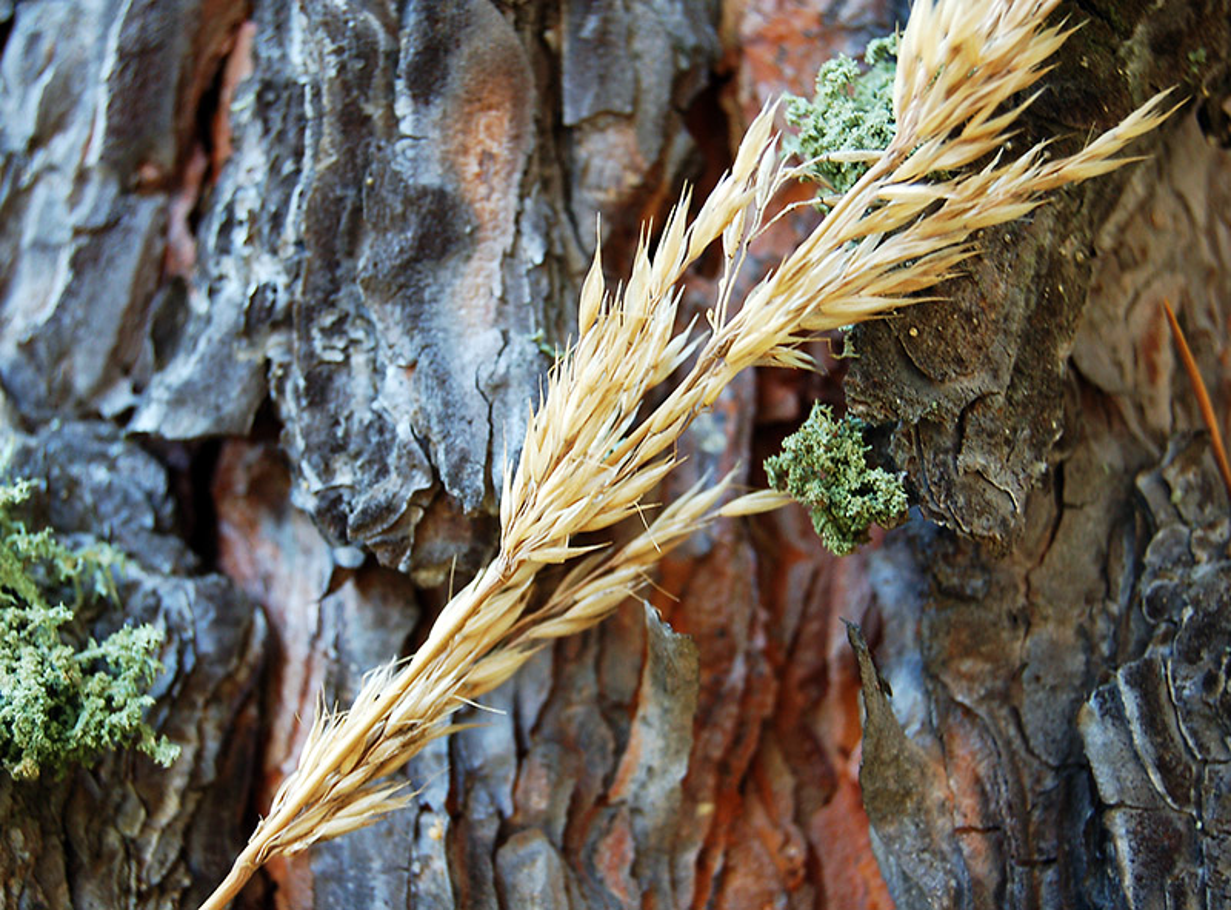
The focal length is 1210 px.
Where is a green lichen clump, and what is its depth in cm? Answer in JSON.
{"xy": [848, 113], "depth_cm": 14.3}
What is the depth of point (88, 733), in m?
0.142
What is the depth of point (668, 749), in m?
0.158
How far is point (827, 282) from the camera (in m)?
0.130
